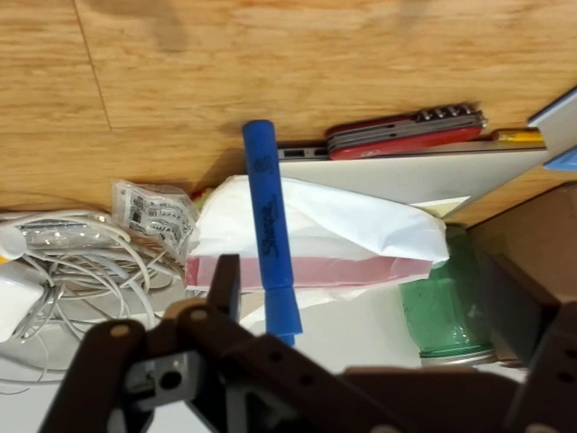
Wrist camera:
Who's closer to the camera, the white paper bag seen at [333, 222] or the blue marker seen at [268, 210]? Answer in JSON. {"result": "blue marker"}
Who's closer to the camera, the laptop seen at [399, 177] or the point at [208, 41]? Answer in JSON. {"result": "point at [208, 41]"}
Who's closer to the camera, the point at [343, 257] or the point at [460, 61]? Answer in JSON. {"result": "point at [460, 61]"}
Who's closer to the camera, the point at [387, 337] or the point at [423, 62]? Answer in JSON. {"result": "point at [423, 62]"}
